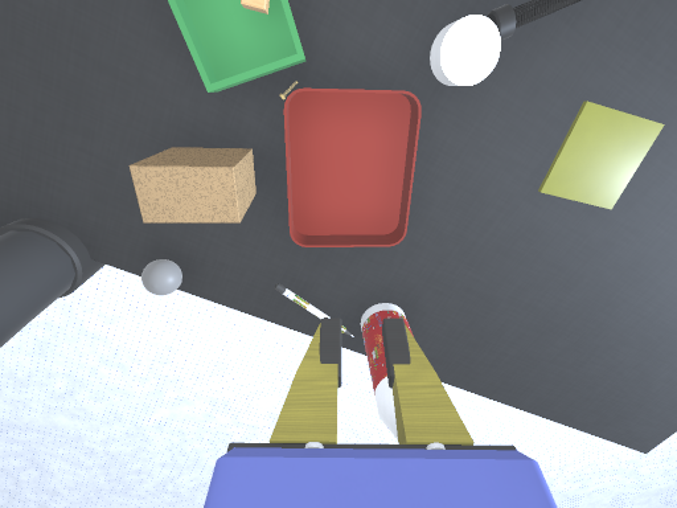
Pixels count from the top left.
Q: How far from the camera would you say the box at pixel (x=195, y=184) is (millimeters)? Leave out the unit.
A: 257
Q: Ranking the tile at pixel (x=599, y=155) and the bolt at pixel (x=524, y=13) by distance from the camera, which comes out farther?
A: tile
Q: What is the true 3D distance from the bolt at pixel (x=524, y=13) to the tray at pixel (x=349, y=166) (millimeters)? Leave out the unit.
A: 193
Q: Where along the depth axis is the tray at pixel (x=349, y=166), counting from the camera (millimeters)? Leave out the unit.
A: 342
